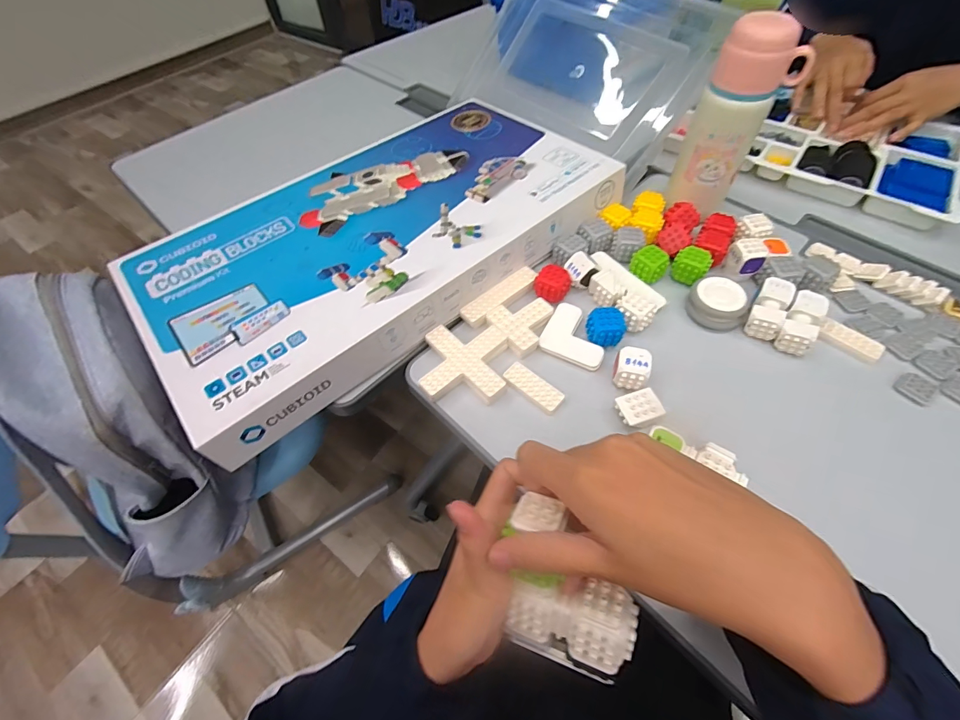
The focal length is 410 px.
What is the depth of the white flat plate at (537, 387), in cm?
41.3
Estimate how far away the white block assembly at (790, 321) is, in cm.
43.7
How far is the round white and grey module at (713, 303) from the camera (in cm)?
45.1
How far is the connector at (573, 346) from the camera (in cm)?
44.4
